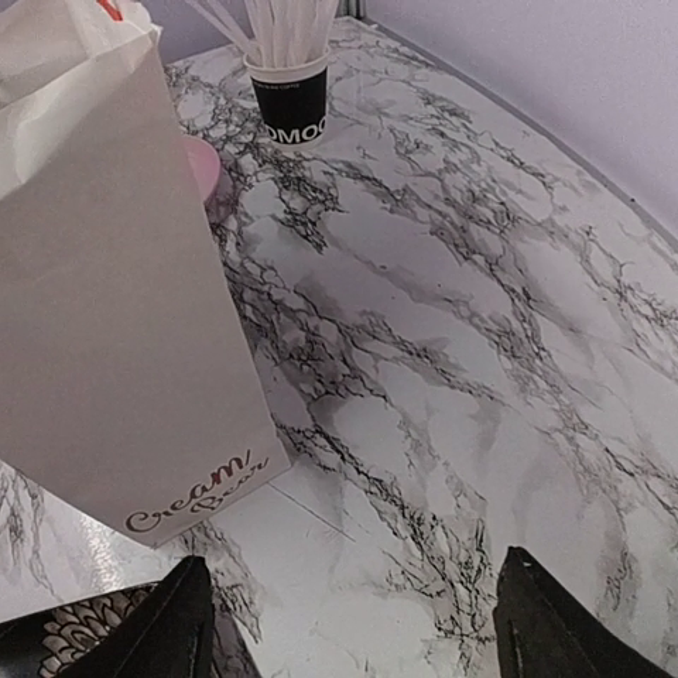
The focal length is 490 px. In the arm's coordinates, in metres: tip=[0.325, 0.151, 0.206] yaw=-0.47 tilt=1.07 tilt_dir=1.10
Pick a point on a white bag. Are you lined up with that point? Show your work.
White bag: pixel (76, 339)
Where the gripper would land if lowered vertically: (355, 617)
Gap right in the image ≈ -0.086 m
Gap up in the image ≈ 0.067 m
Image right, in the arm's axes = (cos(yaw), sin(yaw)) = (cos(-0.47), sin(-0.47)) = (0.892, -0.453)
Image up, in the arm's axes = (-sin(yaw), cos(yaw)) = (0.453, 0.892)
Move = gap right * image right + gap up * image up = -0.086 * (0.892, -0.453) + 0.067 * (0.453, 0.892) = (-0.046, 0.099) m
New position = tip + move = (0.325, 0.151) + (-0.046, 0.099) = (0.279, 0.250) m
Length of the move = sqrt((-0.046)^2 + 0.099^2) = 0.109 m
Lined up (within 0.02 m)? 0.109 >= 0.02, so no
